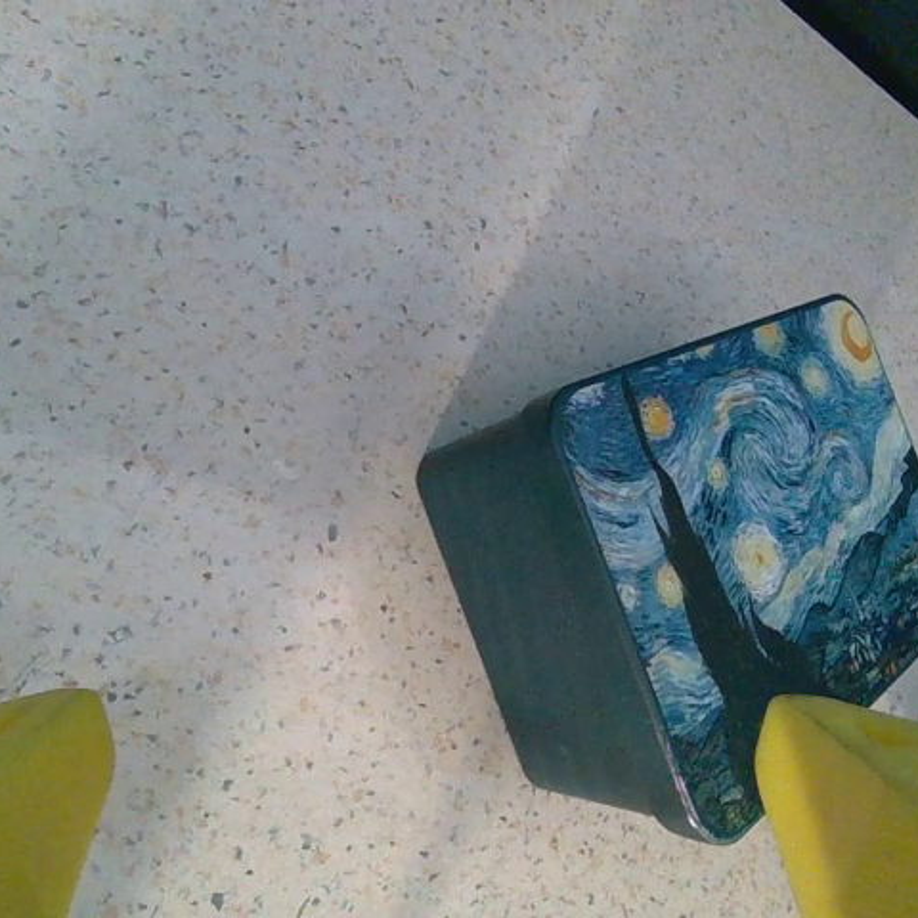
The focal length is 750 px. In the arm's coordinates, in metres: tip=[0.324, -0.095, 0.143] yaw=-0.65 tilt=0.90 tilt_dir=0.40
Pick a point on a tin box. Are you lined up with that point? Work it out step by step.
Tin box: at (729, 574)
Where the gripper would land if lowered straight down: (175, 696)
Error right in the image: about 0.135 m
Error up in the image: about 0.034 m
Image right, in the arm's axes = (cos(yaw), sin(yaw)) = (cos(-0.65), sin(-0.65)) = (0.796, -0.605)
Image up, in the arm's axes = (-sin(yaw), cos(yaw)) = (0.605, 0.796)
Move = error right * image right + error up * image up = 0.135 * (0.796, -0.605) + 0.034 * (0.605, 0.796) = (0.128, -0.055) m
Target = tip + move = (0.324, -0.095) + (0.128, -0.055) = (0.452, -0.150) m
Distance to move = sqrt(0.128^2 + (-0.055)^2) = 0.139 m
Lined up (within 0.02 m)? 0.139 >= 0.02, so no
